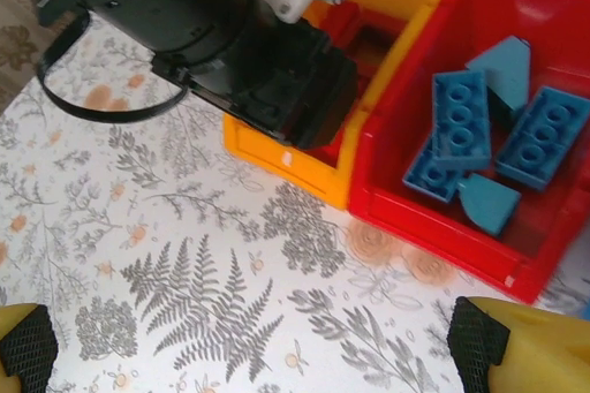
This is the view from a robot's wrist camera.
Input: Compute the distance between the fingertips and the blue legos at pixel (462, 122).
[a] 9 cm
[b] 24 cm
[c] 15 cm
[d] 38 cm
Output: b
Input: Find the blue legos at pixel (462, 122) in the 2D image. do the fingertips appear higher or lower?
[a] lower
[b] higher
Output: a
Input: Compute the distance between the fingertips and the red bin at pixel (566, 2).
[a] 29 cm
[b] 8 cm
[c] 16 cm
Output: a
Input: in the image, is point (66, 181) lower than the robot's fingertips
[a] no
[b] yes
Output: a
